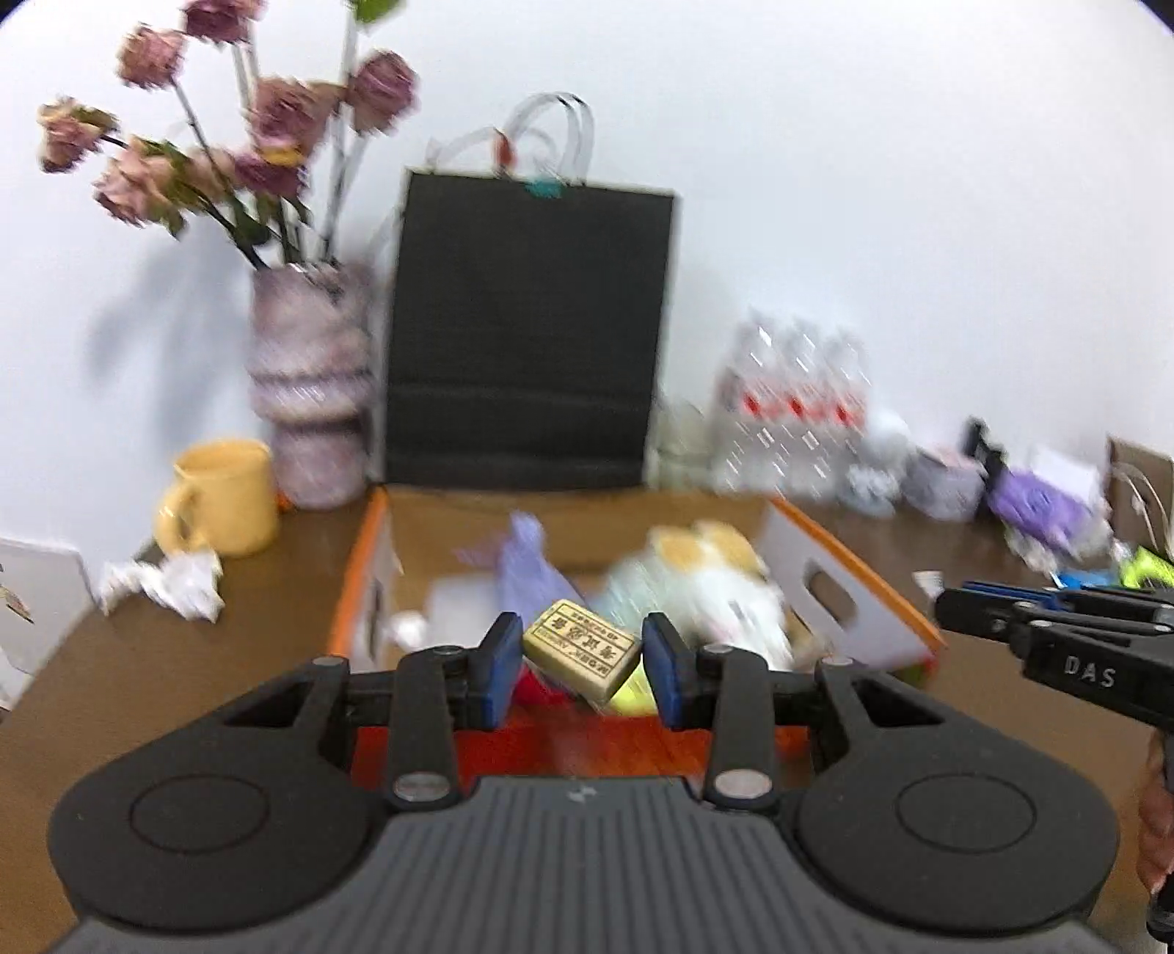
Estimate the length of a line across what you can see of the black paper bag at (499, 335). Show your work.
Physical span ≈ 24.8 cm
Endpoints: (389, 323), (659, 353)
Span in the image = √((659 − 389)² + (353 − 323)²) = 272 px
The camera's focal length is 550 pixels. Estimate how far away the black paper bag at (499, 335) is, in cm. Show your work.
Distance = focal length × physical span / span in the image = 550 × 24.8 / 272 = 50.1 cm
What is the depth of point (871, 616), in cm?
33.3
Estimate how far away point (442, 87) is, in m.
0.459
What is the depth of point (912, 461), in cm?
71.0
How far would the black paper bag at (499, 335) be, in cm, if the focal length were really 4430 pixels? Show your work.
Distance = focal length × physical span / span in the image = 4430 × 24.8 / 272 = 403.9 cm
